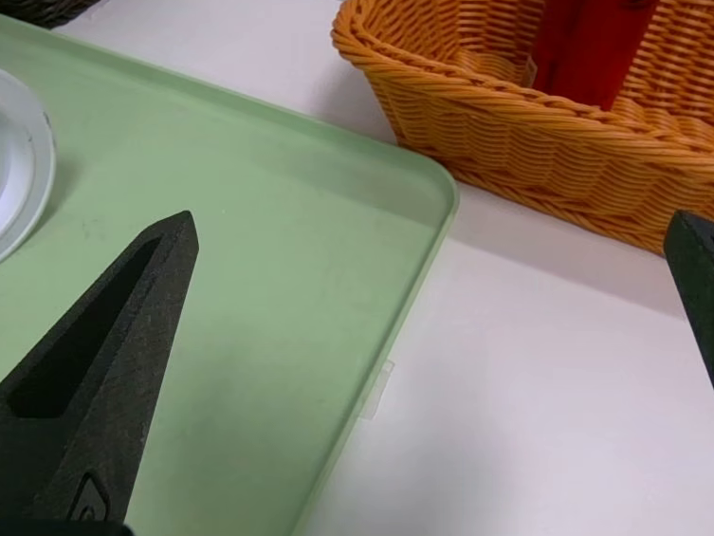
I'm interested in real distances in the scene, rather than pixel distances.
Q1. I'd like to know the distance between pixel (475,520) and pixel (210,36).
A1. 14.5 inches

Q2. How far off is pixel (210,36) from whoever took this picture?
A2. 17.4 inches

Q3. Checking: how far is pixel (97,45) from my camera right now?
A3. 16.8 inches

Q4. From where the camera is, is pixel (372,292) the more distant one compared to pixel (462,51)?
A4. no

